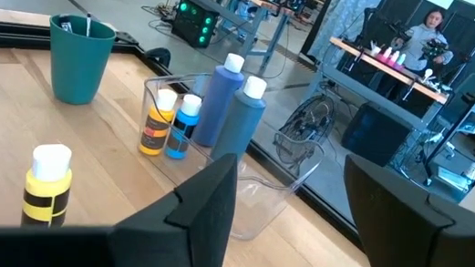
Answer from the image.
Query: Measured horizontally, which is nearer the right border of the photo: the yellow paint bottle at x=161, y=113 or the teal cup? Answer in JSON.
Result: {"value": "the yellow paint bottle"}
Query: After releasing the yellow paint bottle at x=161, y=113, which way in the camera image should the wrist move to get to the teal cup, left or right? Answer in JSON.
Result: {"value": "left"}
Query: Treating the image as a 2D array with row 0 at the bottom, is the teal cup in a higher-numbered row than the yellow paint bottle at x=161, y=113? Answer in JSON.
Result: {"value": "yes"}
